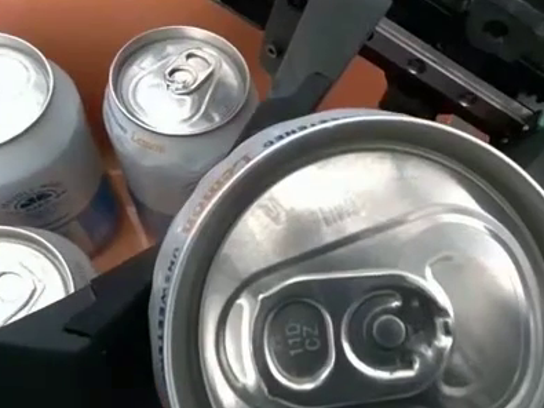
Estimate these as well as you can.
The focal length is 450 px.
- Distance of the silver-white can at pixel 182,95 from the lens?
[A] 0.174 meters
[B] 0.383 meters
[C] 0.840 meters
- [A] 0.174 meters
- For the next grasp on the silver-white can at pixel 182,95, shift left or shift right?
[A] left
[B] right
- [A] left
- Homework: in the wrist camera image, how far above or below the gripper axis is the silver-white can at pixel 182,95?
[A] down by 0.026 meters
[B] up by 0.026 meters
- [B] up by 0.026 meters
